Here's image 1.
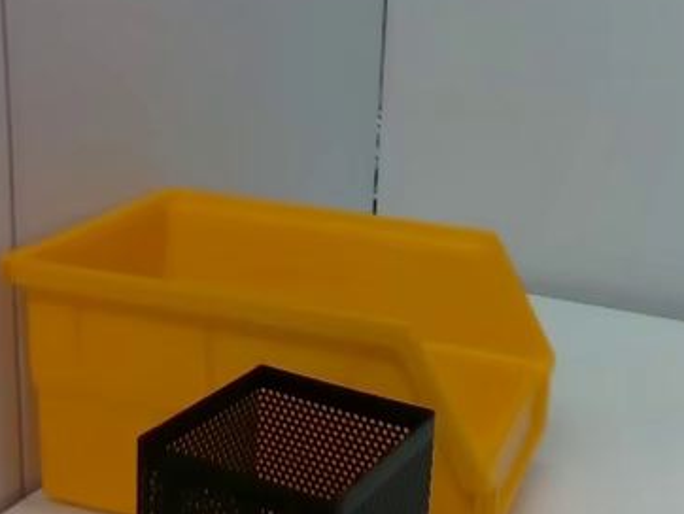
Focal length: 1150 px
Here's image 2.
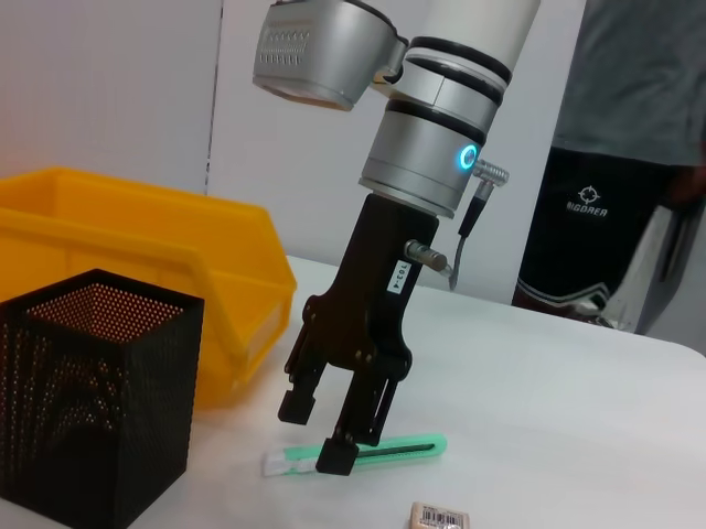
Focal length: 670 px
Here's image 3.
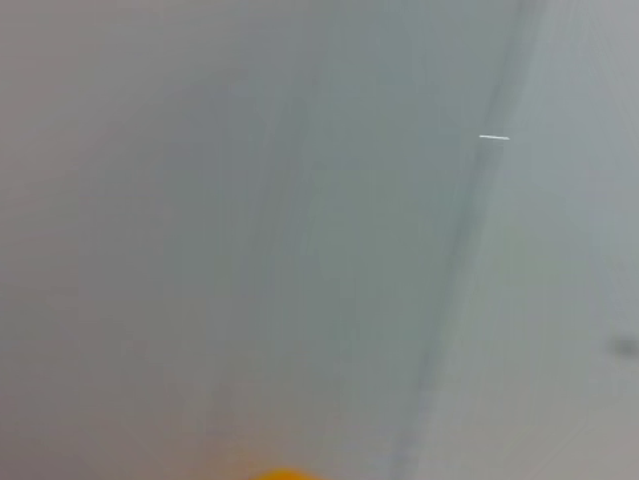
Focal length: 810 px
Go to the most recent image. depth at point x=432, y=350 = 0.869 m
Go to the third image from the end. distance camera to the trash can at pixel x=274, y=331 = 0.460 m
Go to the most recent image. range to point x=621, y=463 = 0.852 m
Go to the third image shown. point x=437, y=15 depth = 0.712 m
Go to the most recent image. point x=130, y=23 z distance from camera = 0.425 m
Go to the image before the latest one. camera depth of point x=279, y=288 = 0.546 m
